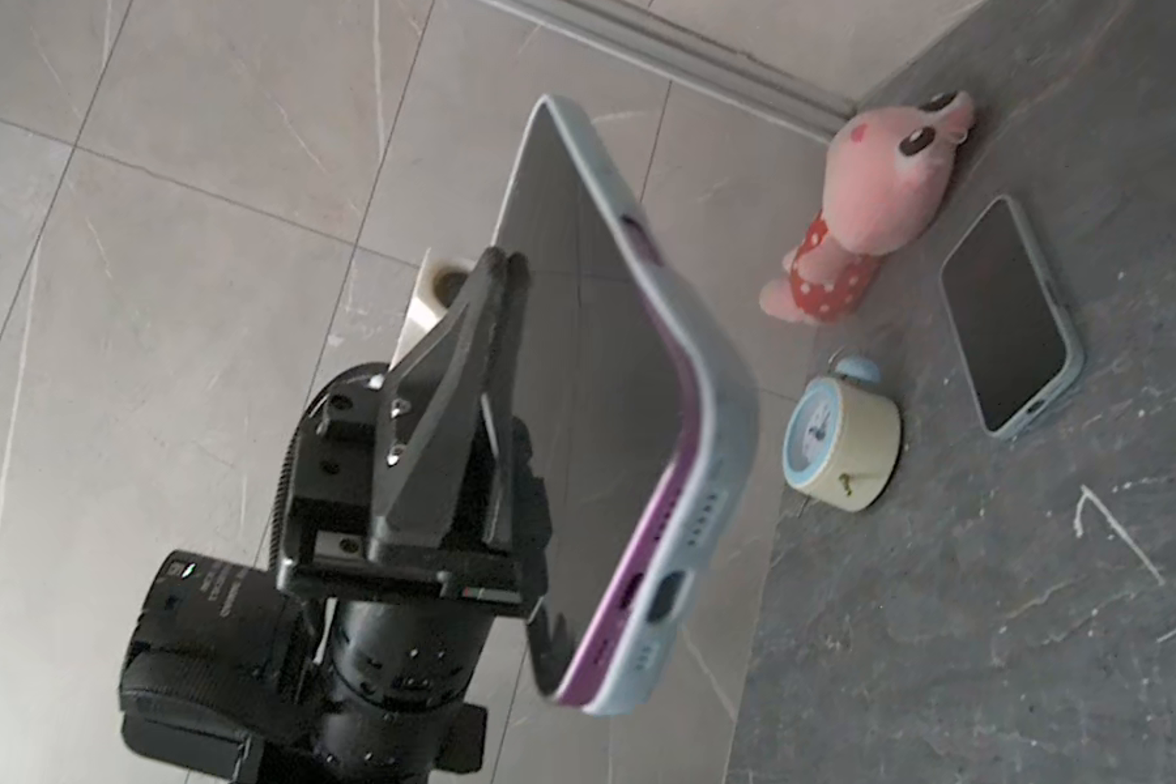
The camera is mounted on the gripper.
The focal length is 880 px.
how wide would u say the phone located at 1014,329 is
2.8in
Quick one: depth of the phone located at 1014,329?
20.8in
